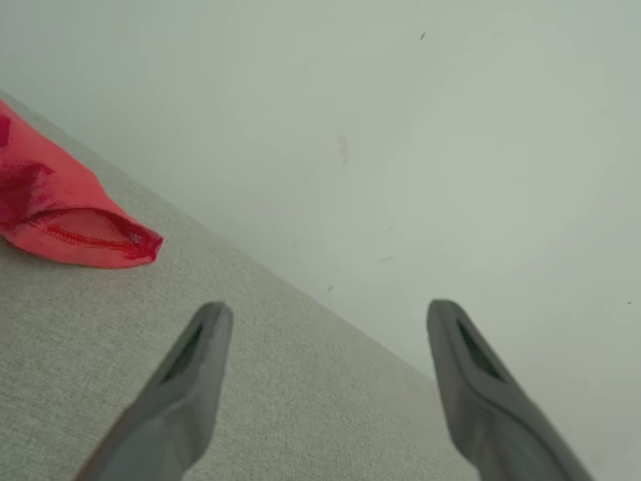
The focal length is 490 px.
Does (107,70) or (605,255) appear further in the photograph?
(605,255)

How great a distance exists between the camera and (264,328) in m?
0.346

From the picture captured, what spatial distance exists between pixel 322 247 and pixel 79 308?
0.488m

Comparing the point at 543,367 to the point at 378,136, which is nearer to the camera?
the point at 378,136

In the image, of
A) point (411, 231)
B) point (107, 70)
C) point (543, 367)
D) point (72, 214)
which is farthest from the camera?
point (543, 367)

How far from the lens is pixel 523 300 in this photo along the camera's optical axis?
2.571 feet

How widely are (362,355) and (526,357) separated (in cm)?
53.4

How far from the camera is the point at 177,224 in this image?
1.272ft

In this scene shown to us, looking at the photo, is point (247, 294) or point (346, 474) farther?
point (247, 294)

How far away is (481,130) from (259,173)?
11.62 inches

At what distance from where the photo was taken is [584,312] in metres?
0.802

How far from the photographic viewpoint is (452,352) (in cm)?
9.0

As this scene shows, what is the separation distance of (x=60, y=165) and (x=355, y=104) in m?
0.441

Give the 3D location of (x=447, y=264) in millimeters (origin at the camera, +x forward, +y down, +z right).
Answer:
(742, 37, 191)

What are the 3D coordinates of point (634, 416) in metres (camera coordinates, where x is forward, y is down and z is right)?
(0.931, 0.345, 0.616)

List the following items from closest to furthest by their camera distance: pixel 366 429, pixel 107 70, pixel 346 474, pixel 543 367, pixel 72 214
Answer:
pixel 72 214 < pixel 346 474 < pixel 366 429 < pixel 107 70 < pixel 543 367

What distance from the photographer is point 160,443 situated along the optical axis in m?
0.071

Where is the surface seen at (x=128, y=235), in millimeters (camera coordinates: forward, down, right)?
(283, -3, -111)

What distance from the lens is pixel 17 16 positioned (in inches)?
21.53

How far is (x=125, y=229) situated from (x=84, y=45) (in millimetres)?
397

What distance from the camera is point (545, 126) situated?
2.150 ft

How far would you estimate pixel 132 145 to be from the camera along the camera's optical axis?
62.4 centimetres

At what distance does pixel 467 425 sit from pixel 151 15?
1.947 feet
